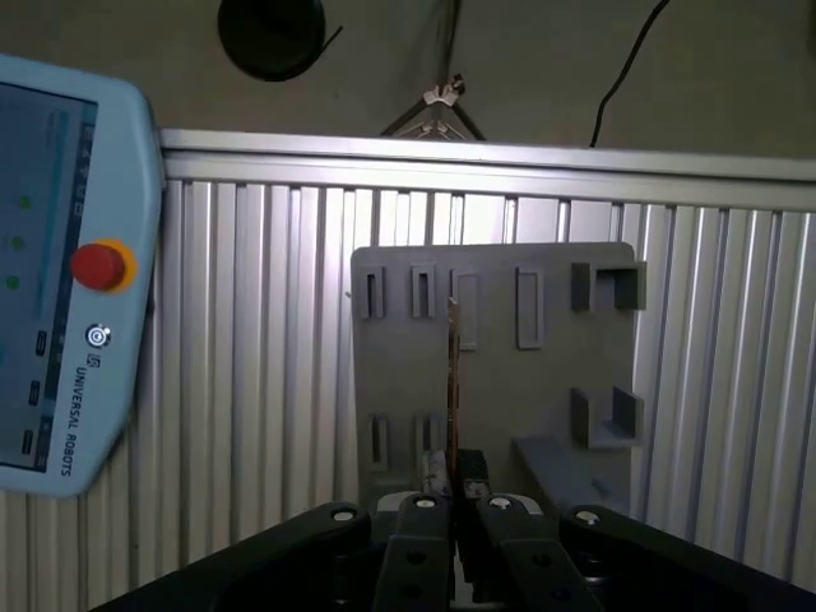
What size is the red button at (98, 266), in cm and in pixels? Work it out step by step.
Real size ~ 2.9 cm
Edge pixels: (98, 245), (98, 290)
Size in pixels = 290 - 245 = 45 px
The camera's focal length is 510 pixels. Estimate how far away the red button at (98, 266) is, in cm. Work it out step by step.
Distance = focal length * real size / size in pixels = 510 * 2.9 / 45 = 32.9 cm
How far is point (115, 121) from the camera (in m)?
0.330
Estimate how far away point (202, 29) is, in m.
1.156
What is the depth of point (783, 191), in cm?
36.8
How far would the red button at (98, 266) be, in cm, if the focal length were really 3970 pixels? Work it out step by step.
Distance = focal length * real size / size in pixels = 3970 * 2.9 / 45 = 255.8 cm
